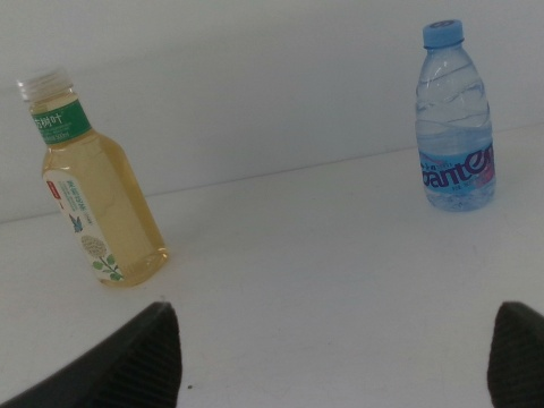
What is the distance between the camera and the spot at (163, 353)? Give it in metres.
0.11 metres

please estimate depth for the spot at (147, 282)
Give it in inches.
19 inches

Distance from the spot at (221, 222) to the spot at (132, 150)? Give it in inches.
7 inches

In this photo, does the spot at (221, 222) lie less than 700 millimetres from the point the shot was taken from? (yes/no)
yes

